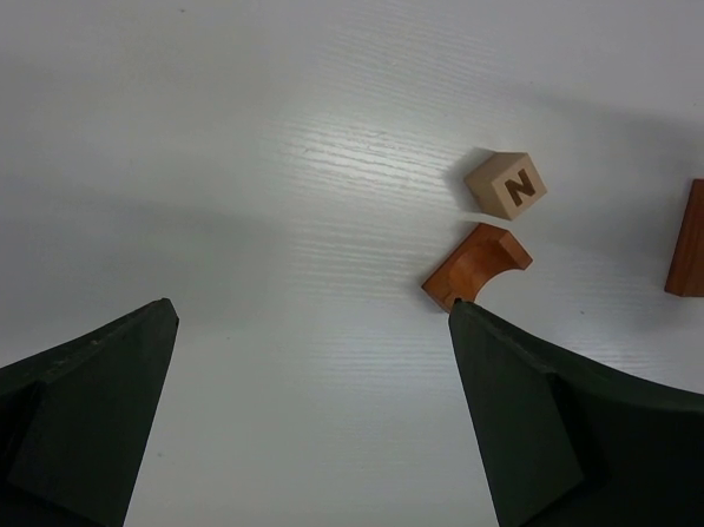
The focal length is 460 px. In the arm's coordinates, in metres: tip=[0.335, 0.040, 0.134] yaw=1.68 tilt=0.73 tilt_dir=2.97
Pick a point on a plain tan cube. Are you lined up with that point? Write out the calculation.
Plain tan cube: pixel (506, 184)
Going straight down, the gripper lands at: (264, 247)
Offset right in the picture ≈ 0.140 m
Offset up in the picture ≈ 0.036 m
Picture right, in the arm's axes = (cos(yaw), sin(yaw)) = (cos(1.68), sin(1.68)) = (-0.109, 0.994)
Picture up, in the arm's axes = (-sin(yaw), cos(yaw)) = (-0.994, -0.109)
Move = offset right * picture right + offset up * picture up = 0.140 * (-0.109, 0.994) + 0.036 * (-0.994, -0.109) = (-0.051, 0.135) m
Goal = tip + move = (0.335, 0.040) + (-0.051, 0.135) = (0.284, 0.175) m
Distance to move = sqrt((-0.051)^2 + 0.135^2) = 0.144 m
Lined up (within 0.02 m)? 0.144 >= 0.02, so no
